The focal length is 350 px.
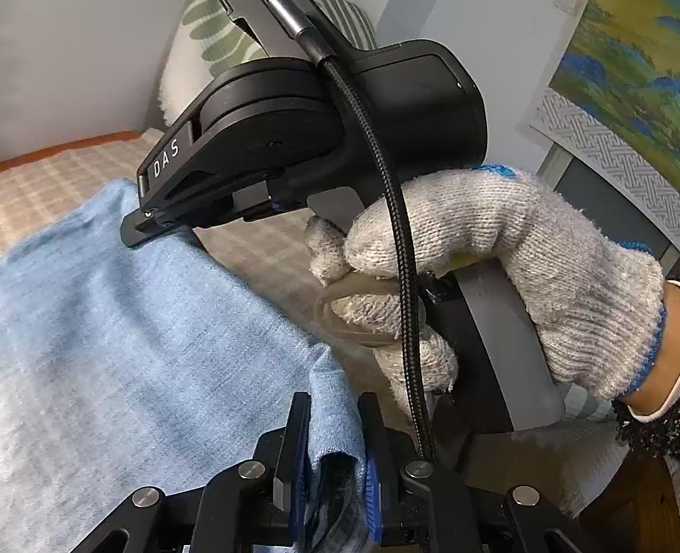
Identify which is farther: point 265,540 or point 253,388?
point 253,388

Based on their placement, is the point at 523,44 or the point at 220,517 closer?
the point at 220,517

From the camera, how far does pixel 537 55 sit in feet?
2.795

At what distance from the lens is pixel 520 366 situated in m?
0.110

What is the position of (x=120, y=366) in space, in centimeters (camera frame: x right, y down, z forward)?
(-11.6, 4.5, 15.3)

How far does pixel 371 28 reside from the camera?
774mm

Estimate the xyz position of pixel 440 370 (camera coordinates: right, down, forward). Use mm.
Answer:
(36, 33, 117)

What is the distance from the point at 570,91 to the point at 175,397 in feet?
4.263

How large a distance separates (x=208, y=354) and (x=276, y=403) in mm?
42

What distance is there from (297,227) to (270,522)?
41.2 centimetres

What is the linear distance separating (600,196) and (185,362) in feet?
4.354

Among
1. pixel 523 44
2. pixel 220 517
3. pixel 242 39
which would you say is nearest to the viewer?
pixel 220 517

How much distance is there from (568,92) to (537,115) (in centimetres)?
15.3

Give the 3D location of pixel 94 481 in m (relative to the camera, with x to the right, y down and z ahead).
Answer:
(-0.115, 0.091, 0.109)

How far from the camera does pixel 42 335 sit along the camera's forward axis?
0.471 feet

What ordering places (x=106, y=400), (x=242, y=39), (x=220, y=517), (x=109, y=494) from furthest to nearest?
(x=242, y=39) → (x=106, y=400) → (x=109, y=494) → (x=220, y=517)

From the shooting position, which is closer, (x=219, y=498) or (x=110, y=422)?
(x=219, y=498)

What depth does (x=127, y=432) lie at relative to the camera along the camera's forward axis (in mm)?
131

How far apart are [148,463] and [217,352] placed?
0.211ft

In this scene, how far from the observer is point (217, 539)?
4.9cm

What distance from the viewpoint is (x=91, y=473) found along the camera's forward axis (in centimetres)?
11.1

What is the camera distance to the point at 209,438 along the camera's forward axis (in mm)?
134

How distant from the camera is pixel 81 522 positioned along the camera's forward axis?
9.2 cm
